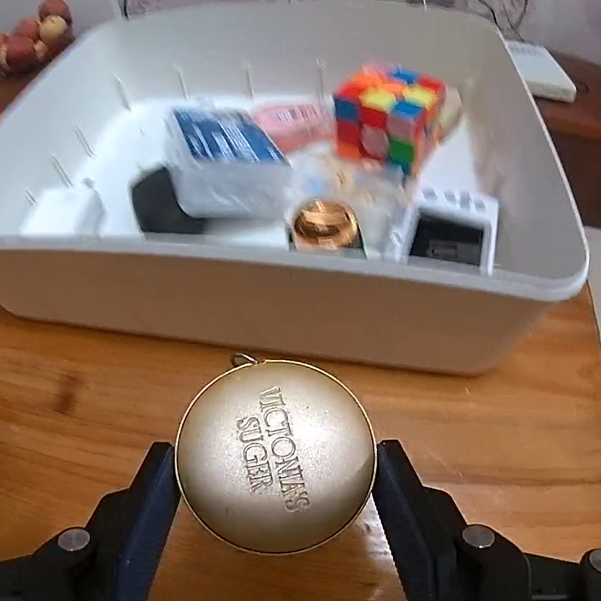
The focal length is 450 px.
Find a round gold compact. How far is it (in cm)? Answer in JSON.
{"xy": [276, 456], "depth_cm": 10.4}
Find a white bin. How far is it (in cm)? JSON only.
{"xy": [200, 295], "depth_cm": 17.0}
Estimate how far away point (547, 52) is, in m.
0.789
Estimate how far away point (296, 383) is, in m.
0.114
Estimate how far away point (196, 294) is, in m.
0.169
